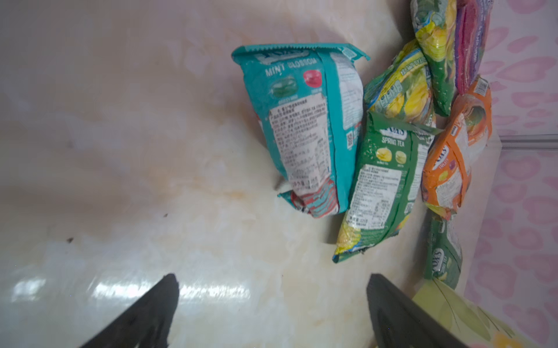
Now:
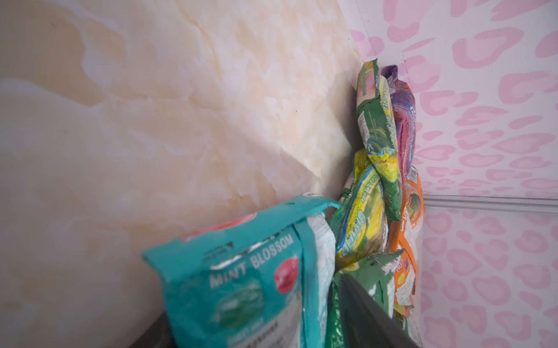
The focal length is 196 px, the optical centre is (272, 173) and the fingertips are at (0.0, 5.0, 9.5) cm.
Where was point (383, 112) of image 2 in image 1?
out of view
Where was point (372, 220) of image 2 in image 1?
[411, 97]
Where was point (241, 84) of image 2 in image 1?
out of view
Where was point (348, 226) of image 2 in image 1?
[383, 89]
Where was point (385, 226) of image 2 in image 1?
[431, 120]
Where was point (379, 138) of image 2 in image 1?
[426, 6]
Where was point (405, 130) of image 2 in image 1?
[469, 18]
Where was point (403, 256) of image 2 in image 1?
[449, 156]
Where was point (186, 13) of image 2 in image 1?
out of view
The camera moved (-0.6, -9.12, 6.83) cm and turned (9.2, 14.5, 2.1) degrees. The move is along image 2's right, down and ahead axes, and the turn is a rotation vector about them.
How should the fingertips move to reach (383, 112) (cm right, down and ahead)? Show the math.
Same point in image 1: out of view, so can't triangulate
Estimated depth ~ 18.7 cm
Right of the camera ~ 10.6 cm
Down from the camera ~ -5.5 cm
From the fingertips = (right, down, depth) - fingertips = (10.6, -5.5, 18.7) - (0.0, 5.0, 9.5) = (10.6, -10.5, 9.2) cm
Between the fingers? no
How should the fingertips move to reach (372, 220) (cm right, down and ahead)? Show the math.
Same point in image 1: (411, 97)
Lens distortion: small, but non-square pixels can throw off triangulation
Estimated depth ~ 19.9 cm
Right of the camera ~ 10.2 cm
Down from the camera ~ 4.5 cm
From the fingertips = (right, down, depth) - fingertips = (10.2, 4.5, 19.9) - (0.0, 5.0, 9.5) = (10.2, -0.5, 10.4) cm
Between the fingers? no
